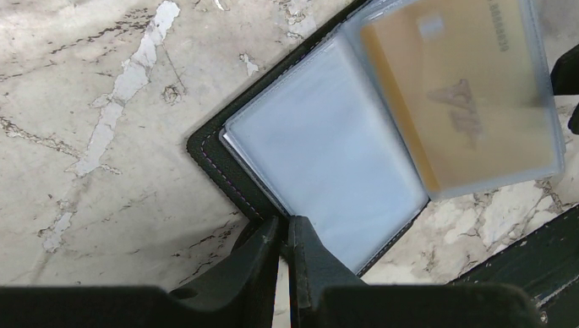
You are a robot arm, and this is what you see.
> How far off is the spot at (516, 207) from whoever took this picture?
22.9 cm
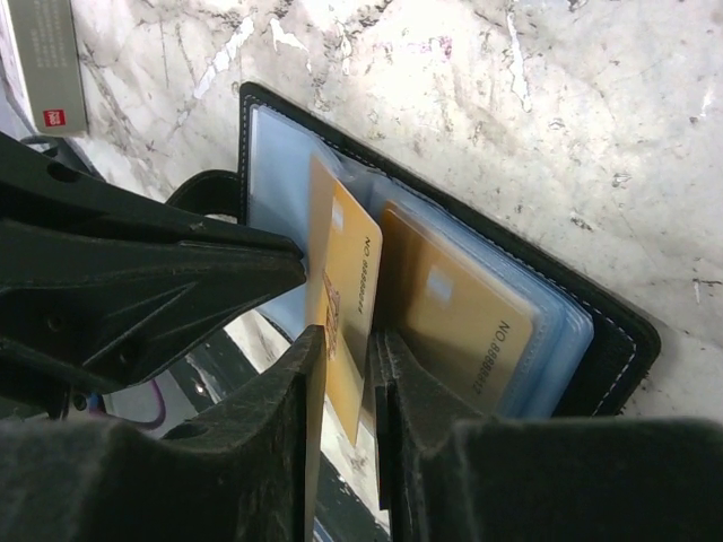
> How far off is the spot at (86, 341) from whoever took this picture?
16.4 cm
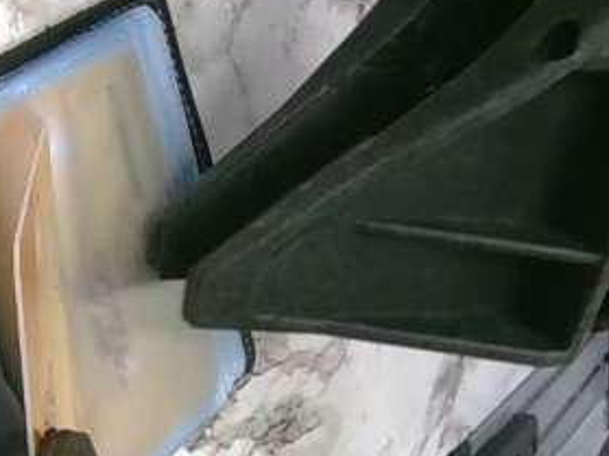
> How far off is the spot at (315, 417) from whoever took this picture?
31.3 cm
